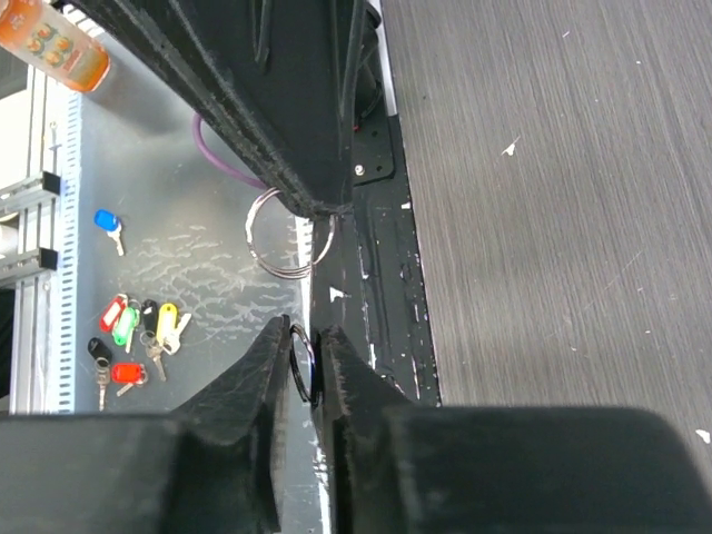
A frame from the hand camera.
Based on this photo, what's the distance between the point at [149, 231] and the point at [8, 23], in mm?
302 millimeters

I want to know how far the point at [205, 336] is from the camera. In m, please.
0.538 meters

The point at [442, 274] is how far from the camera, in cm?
46.7 centimeters

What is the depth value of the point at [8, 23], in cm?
55.1 centimeters

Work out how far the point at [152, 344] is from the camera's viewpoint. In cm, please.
55.7 centimeters

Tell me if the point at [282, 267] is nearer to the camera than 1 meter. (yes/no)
yes

